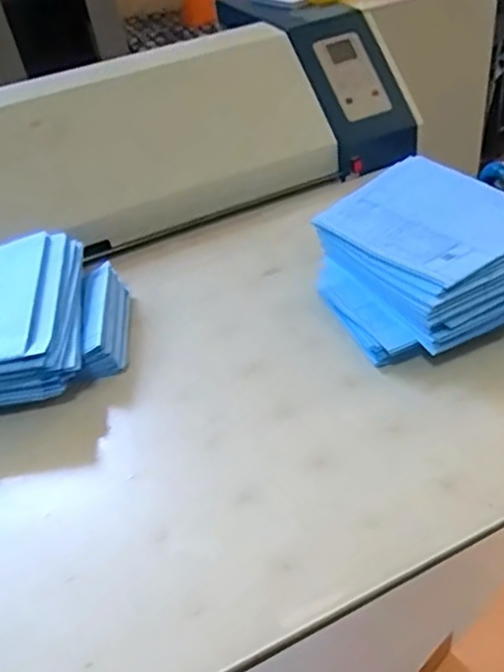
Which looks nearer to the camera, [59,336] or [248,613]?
[248,613]

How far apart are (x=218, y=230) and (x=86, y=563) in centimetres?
72.2

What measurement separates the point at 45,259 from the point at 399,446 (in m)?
0.592

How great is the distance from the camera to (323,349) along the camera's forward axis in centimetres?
90.1

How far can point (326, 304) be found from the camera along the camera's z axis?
0.971 metres

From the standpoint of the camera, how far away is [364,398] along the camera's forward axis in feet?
2.696

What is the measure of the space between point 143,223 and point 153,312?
26.9 centimetres

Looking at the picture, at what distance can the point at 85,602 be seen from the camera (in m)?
0.654

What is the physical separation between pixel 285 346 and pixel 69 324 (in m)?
0.298

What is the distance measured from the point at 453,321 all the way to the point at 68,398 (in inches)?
20.87

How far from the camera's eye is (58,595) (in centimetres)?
66.8

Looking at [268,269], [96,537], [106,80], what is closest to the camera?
[96,537]

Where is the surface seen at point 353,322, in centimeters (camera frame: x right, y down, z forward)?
(14.5, -1.9, 92.1)

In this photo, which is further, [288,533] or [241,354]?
[241,354]

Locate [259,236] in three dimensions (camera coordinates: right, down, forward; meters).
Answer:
(0.016, -0.183, 1.213)

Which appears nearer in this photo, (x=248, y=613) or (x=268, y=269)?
(x=248, y=613)

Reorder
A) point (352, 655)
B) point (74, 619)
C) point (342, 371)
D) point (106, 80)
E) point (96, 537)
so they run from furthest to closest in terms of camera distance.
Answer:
point (106, 80) → point (342, 371) → point (96, 537) → point (74, 619) → point (352, 655)

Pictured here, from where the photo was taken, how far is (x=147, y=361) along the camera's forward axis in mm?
946

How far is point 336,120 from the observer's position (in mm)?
1305

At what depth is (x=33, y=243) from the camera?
1045mm

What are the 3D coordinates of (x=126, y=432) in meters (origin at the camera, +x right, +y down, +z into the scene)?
(-0.162, 0.126, 0.843)

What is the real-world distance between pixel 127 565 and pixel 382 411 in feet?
1.162

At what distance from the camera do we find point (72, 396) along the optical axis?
0.913 meters
